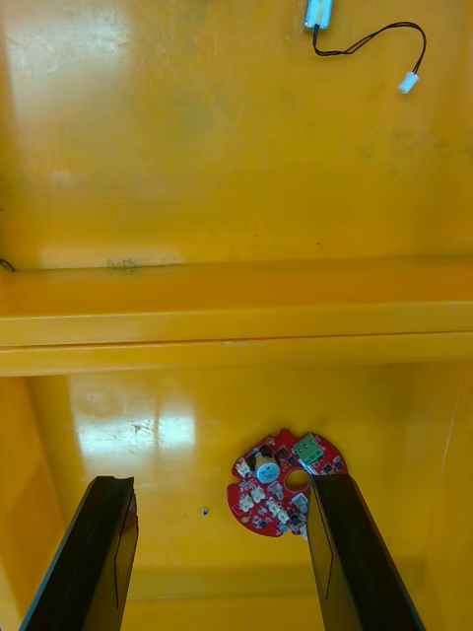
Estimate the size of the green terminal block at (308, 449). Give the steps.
Real size ≈ 1.7 cm
Endpoints: (301, 440), (316, 460)
Size in pixels = √((316 - 301)² + (460 - 440)²) = 25 px
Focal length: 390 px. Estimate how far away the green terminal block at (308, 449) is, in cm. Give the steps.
Depth = focal length · real size / size in pixels = 390 · 1.7 / 25 = 26.5 cm
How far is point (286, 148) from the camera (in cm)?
21.2
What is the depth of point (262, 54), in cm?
19.6
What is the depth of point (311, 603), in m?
0.338
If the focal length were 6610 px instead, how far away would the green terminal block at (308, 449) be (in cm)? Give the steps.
Depth = focal length · real size / size in pixels = 6610 · 1.7 / 25 = 449.5 cm
